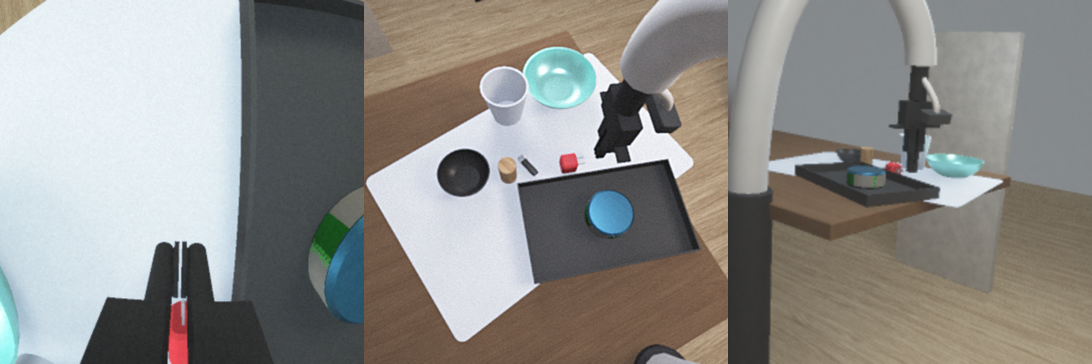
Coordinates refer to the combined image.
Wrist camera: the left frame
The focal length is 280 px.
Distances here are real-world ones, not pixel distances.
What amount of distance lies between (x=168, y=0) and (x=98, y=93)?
0.211 feet

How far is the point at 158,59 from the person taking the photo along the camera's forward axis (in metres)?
0.137

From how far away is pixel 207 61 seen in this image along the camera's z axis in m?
0.136

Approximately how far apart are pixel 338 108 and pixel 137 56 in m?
0.115

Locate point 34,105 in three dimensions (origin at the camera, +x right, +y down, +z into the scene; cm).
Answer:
(-8.6, -4.5, 14.4)

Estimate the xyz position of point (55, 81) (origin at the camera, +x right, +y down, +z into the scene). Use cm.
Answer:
(-7.2, -5.7, 14.0)

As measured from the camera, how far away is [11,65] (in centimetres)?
13.8

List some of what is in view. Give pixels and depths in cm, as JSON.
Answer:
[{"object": "tray", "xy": [337, 140], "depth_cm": 14.1}]

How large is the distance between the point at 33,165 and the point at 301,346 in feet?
0.755

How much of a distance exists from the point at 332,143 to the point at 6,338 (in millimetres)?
264

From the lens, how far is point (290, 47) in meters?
0.130

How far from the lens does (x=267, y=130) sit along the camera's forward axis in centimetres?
14.1

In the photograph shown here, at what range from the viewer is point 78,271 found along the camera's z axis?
16.8 cm

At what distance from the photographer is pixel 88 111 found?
144mm

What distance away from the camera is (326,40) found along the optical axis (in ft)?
0.419
